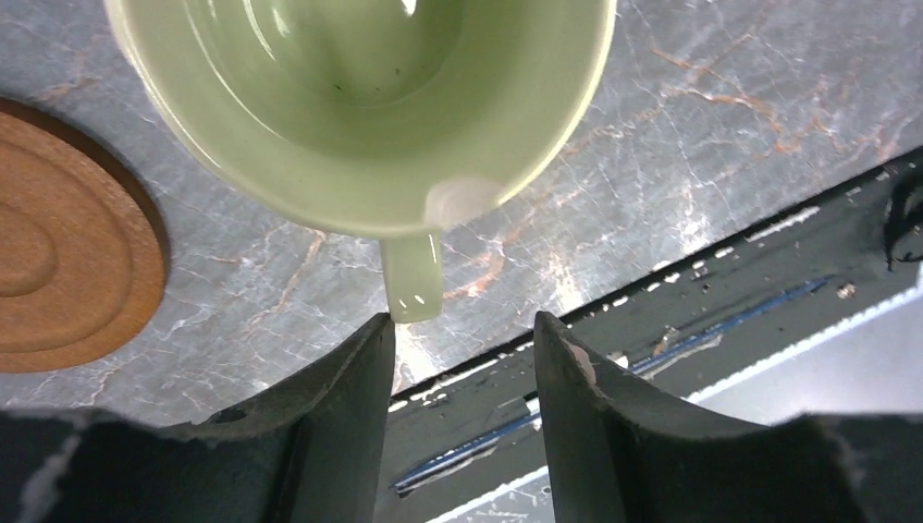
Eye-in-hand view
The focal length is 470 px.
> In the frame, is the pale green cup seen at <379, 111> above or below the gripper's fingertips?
above
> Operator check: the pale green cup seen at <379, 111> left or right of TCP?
left
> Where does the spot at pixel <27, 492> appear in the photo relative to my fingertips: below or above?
below
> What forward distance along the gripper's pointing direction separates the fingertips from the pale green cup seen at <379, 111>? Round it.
7 centimetres
